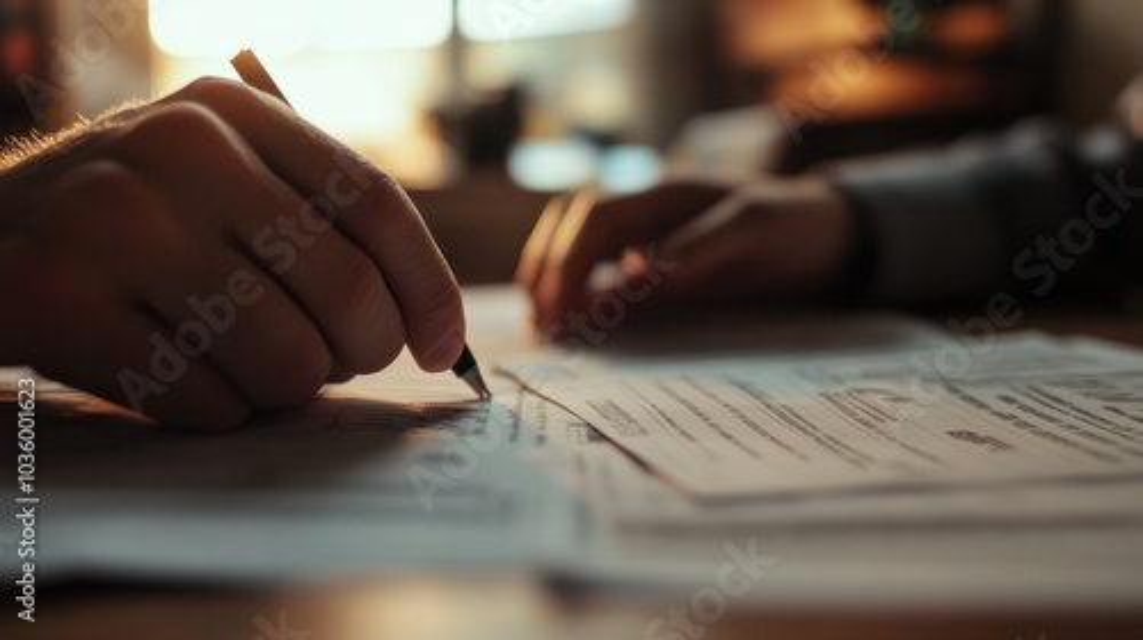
**Question:** What's the depth of the pen at (x=273, y=90) in this frame? (in cm)
**Answer:** 46.9 cm

